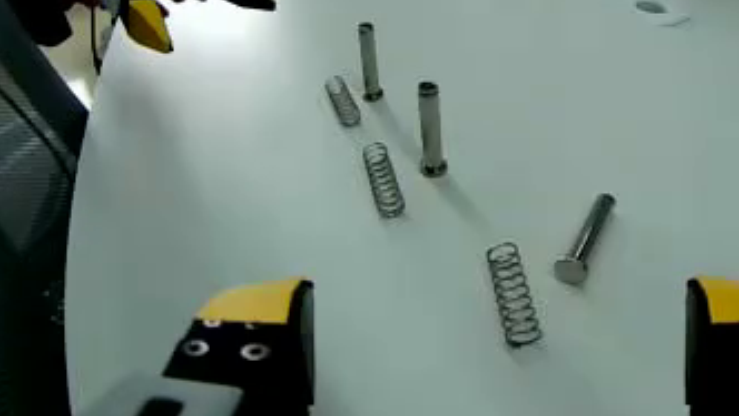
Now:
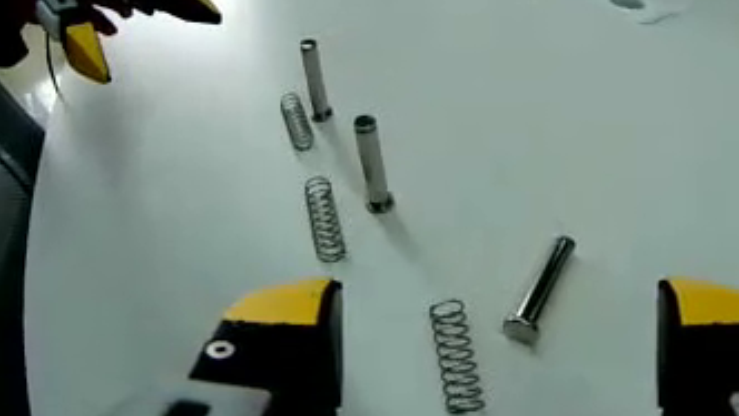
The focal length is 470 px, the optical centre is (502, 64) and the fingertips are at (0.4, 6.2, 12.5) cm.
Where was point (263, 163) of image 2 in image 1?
[308, 141]
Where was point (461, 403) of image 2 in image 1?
[518, 336]
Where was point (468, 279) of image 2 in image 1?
[518, 232]
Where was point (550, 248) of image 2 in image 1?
[594, 203]
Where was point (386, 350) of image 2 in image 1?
[439, 295]
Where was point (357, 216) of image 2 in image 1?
[412, 179]
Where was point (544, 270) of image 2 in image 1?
[589, 220]
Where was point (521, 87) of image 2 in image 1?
[556, 76]
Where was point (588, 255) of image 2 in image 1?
[625, 216]
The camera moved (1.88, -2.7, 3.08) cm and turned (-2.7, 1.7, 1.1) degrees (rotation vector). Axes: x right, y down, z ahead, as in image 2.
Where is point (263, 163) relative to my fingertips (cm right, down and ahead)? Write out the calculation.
In image 1: (308, 141)
Lens distortion: too large to triangulate
Estimated depth ~ 26.9 cm
Right of the camera ~ -15.3 cm
Down from the camera ~ 6.3 cm
Offset = (right, down, depth) - fingertips = (-15.3, 6.3, 26.9) - (0.4, 6.2, 12.5) = (-15.7, 0.1, 14.4) cm
Between the fingers? no
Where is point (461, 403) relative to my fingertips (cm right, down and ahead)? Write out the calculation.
In image 1: (518, 336)
Lens distortion: too large to triangulate
Estimated depth ~ 15.3 cm
Right of the camera ~ -1.6 cm
Down from the camera ~ 13.6 cm
Offset = (right, down, depth) - fingertips = (-1.6, 13.6, 15.3) - (0.4, 6.2, 12.5) = (-2.0, 7.4, 2.8) cm
Between the fingers? no
